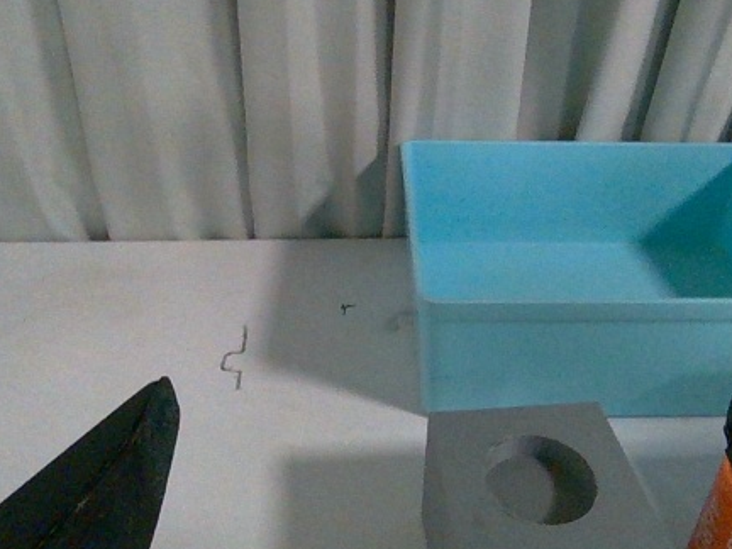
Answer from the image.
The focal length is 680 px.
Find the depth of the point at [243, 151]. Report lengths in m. 0.586
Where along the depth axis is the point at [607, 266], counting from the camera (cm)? 60.0
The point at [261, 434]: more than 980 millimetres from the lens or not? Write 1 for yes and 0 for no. 0
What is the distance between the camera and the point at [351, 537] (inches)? 14.8
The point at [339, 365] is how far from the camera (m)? 0.495
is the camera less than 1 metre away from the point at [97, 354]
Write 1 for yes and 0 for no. 1
